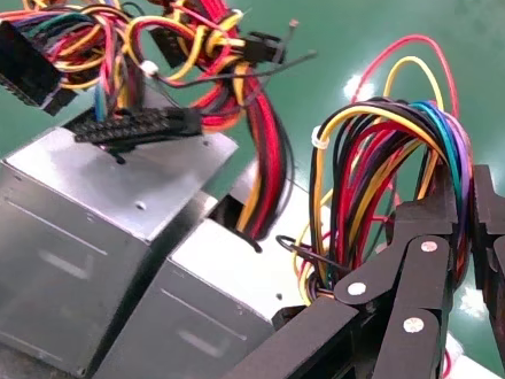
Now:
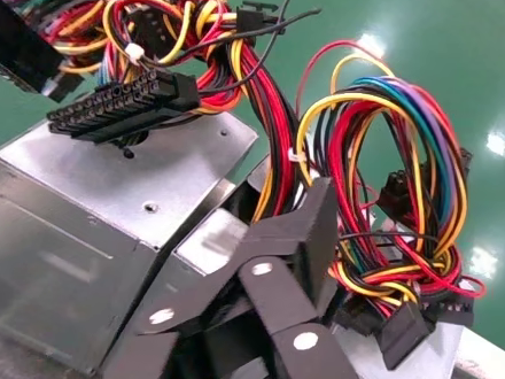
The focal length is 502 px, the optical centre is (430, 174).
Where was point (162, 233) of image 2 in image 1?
[151, 230]
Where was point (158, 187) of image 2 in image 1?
[147, 191]
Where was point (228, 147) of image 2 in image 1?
[208, 157]
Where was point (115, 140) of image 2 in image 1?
[111, 148]
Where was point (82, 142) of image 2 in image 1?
[81, 150]
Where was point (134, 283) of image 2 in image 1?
[122, 278]
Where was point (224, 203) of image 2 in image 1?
[210, 214]
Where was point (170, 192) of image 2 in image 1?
[157, 195]
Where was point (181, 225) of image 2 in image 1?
[167, 224]
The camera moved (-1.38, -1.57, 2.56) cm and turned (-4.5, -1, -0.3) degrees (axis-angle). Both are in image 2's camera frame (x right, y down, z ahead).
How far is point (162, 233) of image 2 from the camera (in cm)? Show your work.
In image 1: (151, 230)
Lens distortion: small
With the camera's turn undone = (151, 230) rotated by (4.5, 1, 0.3) degrees = (164, 189)
Parallax in y = 189 - 233 = -44 px
Pixels from centre = 189 - 174 = 15 px
Depth = (focal length · move down - pixels from centre · move ahead) / parallax = (502 · (-1.57) - 15 · 2.56) / (-44) = (-788.14 - 38.4) / (-44) = -826.54 / (-44) = 18.8 cm
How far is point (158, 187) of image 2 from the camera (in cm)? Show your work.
In image 1: (147, 191)
Lens distortion: small
With the camera's turn undone = (147, 191) rotated by (4.5, 1, 0.3) degrees = (158, 150)
Parallax in y = 150 - 187 = -37 px
Pixels from centre = 150 - 174 = -24 px
Depth = (focal length · move down - pixels from centre · move ahead) / parallax = (502 · (-1.57) - (-24) · 2.56) / (-37) = (-788.14 - (-61.44)) / (-37) = -726.7 / (-37) = 19.6 cm
